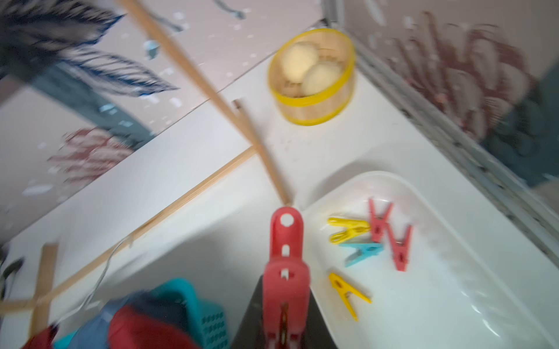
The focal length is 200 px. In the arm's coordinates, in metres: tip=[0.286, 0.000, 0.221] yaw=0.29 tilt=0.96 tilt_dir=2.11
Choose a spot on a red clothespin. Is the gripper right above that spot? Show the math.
Red clothespin: at (379, 222)
Spot straight below the gripper: (329, 278)
Gap right in the image ≈ 0.074 m
Gap up in the image ≈ 0.065 m
Image right, in the arm's axes = (cos(yaw), sin(yaw)) = (cos(0.29), sin(0.29)) = (0.958, 0.286)
Image up, in the arm's axes = (-sin(yaw), cos(yaw)) = (-0.286, 0.958)
Move = gap right · image right + gap up · image up = 0.074 · (0.958, 0.286) + 0.065 · (-0.286, 0.958) = (0.052, 0.083) m
Target = tip + move = (0.286, 0.000) + (0.052, 0.083) = (0.338, 0.083) m
Length of the move = √(0.052² + 0.083²) = 0.098 m
Lined up (within 0.02 m)? 0.098 ≥ 0.02, so no
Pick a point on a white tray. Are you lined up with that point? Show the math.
White tray: at (441, 304)
Spot straight below the gripper: (329, 278)
Gap right in the image ≈ 0.122 m
Gap up in the image ≈ -0.024 m
Image right, in the arm's axes = (cos(yaw), sin(yaw)) = (cos(0.29), sin(0.29)) = (0.958, 0.286)
Image up, in the arm's axes = (-sin(yaw), cos(yaw)) = (-0.286, 0.958)
Move = gap right · image right + gap up · image up = 0.122 · (0.958, 0.286) + (-0.024) · (-0.286, 0.958) = (0.124, 0.012) m
Target = tip + move = (0.286, 0.000) + (0.124, 0.012) = (0.410, 0.012) m
Length of the move = √(0.124² + 0.012²) = 0.125 m
Lined up (within 0.02 m)? 0.125 ≥ 0.02, so no
